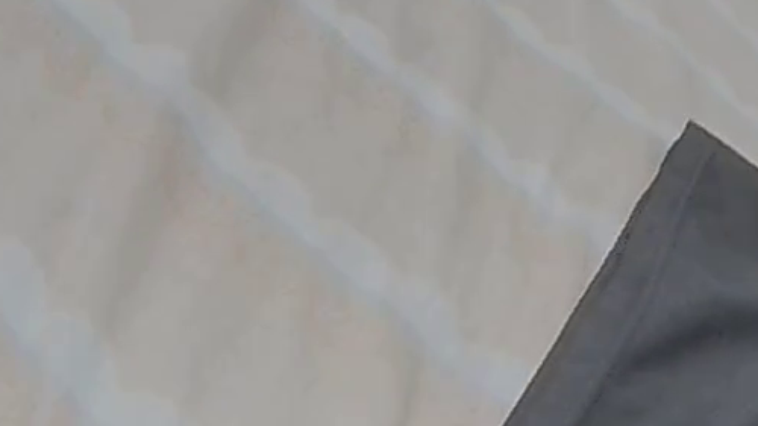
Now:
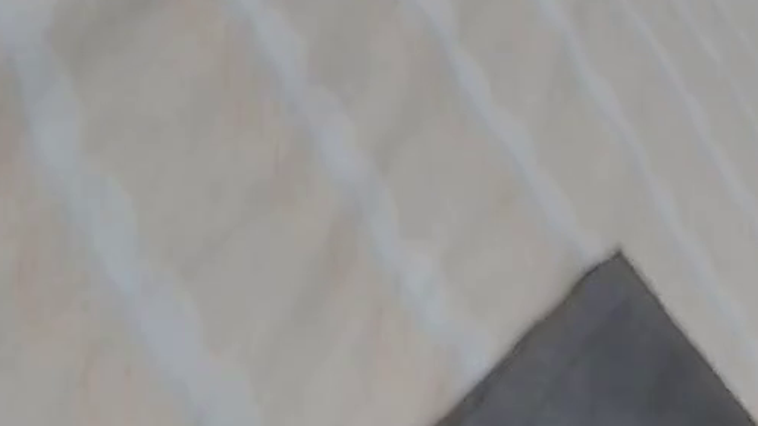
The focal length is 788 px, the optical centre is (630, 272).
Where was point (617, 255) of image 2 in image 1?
[692, 128]
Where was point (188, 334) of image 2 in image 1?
[377, 263]
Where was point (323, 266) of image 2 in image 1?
[461, 192]
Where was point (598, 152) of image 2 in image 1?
[647, 57]
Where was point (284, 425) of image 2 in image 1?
[472, 312]
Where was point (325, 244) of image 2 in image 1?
[456, 176]
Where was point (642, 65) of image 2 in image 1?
out of view
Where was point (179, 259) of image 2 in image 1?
[351, 212]
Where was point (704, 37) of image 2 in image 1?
out of view
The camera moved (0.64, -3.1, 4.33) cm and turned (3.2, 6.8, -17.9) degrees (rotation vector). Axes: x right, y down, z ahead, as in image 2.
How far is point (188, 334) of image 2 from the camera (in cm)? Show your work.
Same point in image 1: (377, 263)
Lens distortion: too large to triangulate
Estimated depth ≈ 16.6 cm
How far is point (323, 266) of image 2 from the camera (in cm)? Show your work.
Same point in image 1: (461, 192)
Lens distortion: too large to triangulate
Estimated depth ≈ 20.3 cm
